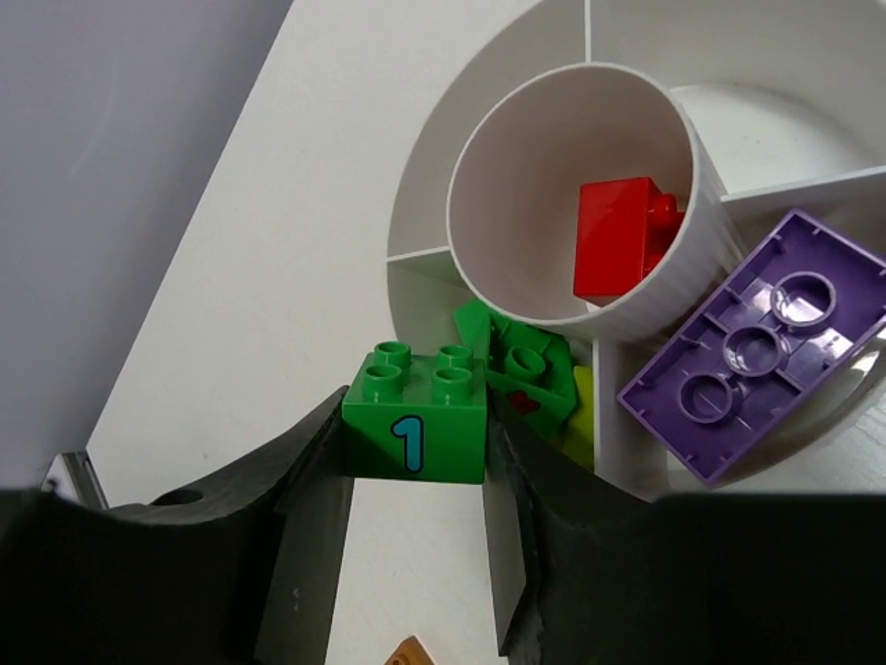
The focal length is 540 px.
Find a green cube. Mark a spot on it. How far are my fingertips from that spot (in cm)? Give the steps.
Where the fingertips would meet: at (420, 401), depth ≈ 14.9 cm
Green cube: at (413, 409), depth ≈ 11.6 cm
Ahead = object depth - fingertip depth = 11.6 - 14.9 = -3.3 cm
Right of the fingertips ≈ 0.0 cm
Down from the fingertips ≈ -0.2 cm
Total distance = √(ahead² + right² + down²) = √((-3.3)² + 0.0² + (-0.2)²) = 3.3 cm
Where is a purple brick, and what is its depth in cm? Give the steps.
Position in the image: (800, 305)
Edges: (668, 447), (857, 246)
Apparent size = √((857 - 668)² + (447 - 246)²) = 276 px
Actual size ≈ 6.2 cm
Depth = focal length × actual size / apparent size = 540 × 6.2 / 276 = 12.1 cm
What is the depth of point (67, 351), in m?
0.489
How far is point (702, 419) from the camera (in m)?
0.134
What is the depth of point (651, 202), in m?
0.141
